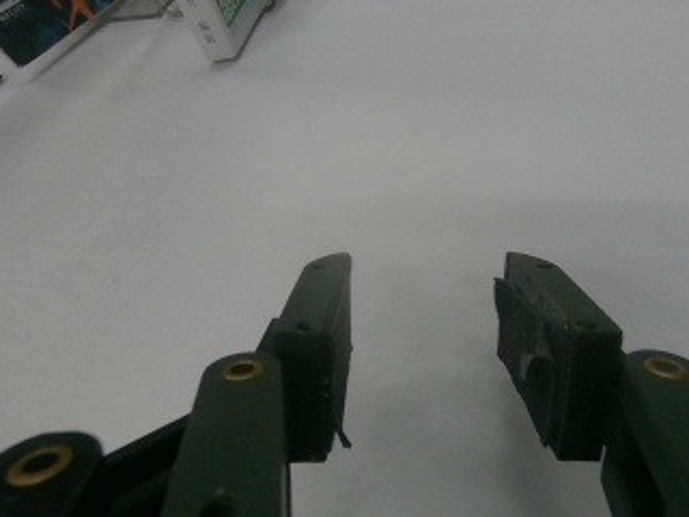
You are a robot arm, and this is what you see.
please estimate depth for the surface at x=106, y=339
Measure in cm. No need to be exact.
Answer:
16
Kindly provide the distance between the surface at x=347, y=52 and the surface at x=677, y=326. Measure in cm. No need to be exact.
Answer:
18
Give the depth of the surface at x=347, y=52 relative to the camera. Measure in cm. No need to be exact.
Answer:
22
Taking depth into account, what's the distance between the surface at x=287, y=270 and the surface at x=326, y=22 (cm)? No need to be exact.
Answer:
15
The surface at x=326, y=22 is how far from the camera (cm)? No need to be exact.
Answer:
24
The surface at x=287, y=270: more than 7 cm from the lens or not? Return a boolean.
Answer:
True
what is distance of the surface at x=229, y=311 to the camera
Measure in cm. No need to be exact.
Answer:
15
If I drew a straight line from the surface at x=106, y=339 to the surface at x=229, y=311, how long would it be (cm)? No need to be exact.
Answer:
4
